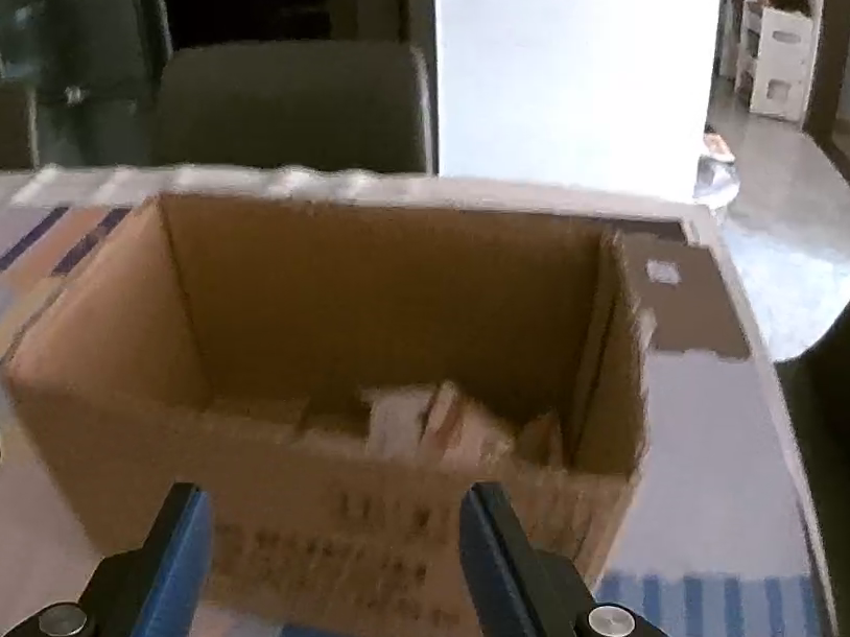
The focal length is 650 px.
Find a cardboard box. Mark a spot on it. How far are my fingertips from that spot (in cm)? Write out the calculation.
Where the fingertips would meet: at (340, 501), depth ≈ 12.9 cm
Cardboard box: at (212, 309), depth ≈ 36.5 cm
Ahead = object depth − fingertip depth = 36.5 − 12.9 = 23.6 cm
Right of the fingertips ≈ -7.1 cm
Down from the fingertips ≈ -4.5 cm
Distance = √(ahead² + right² + down²) = √(23.6² + (-7.1)² + (-4.5)²) = 25.1 cm
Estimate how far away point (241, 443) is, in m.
0.193
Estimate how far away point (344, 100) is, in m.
0.756
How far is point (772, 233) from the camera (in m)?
1.899
